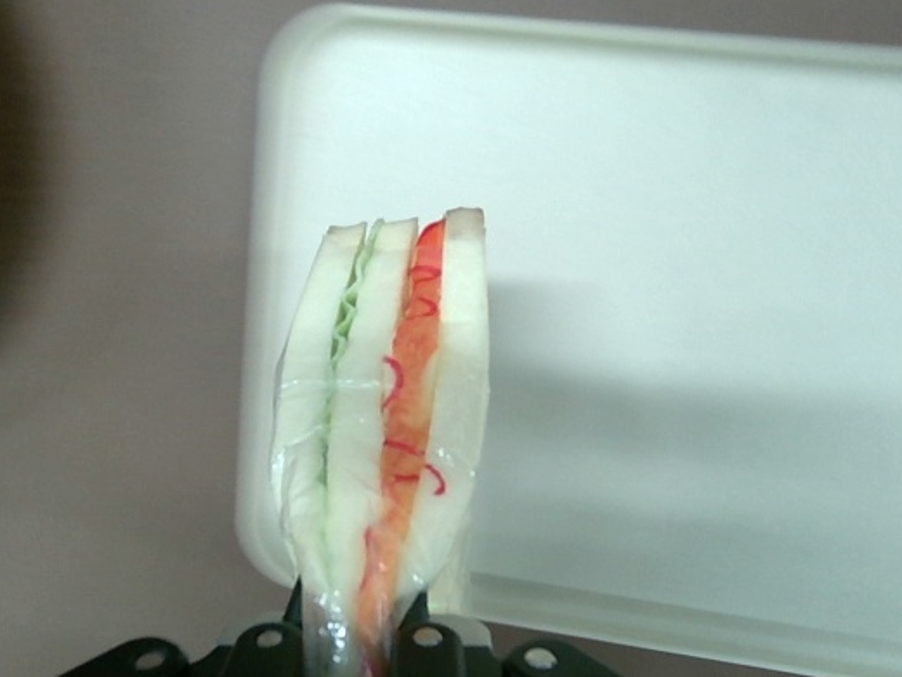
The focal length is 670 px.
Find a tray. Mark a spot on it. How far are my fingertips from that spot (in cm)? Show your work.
Where the fingertips would meet: at (369, 584), depth ≈ 16.3 cm
Tray: at (692, 292), depth ≈ 28.5 cm
Forward = object depth - fingertip depth = 28.5 - 16.3 = 12.2 cm
Right of the fingertips ≈ 12.8 cm
Down from the fingertips ≈ -8.5 cm
Straight-line distance = √(forward² + right² + down²) = √(12.2² + 12.8² + (-8.5)²) = 19.6 cm
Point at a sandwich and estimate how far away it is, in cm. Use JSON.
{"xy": [385, 448], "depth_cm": 12.8}
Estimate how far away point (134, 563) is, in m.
0.351
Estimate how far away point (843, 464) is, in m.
0.291
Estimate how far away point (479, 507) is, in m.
0.317
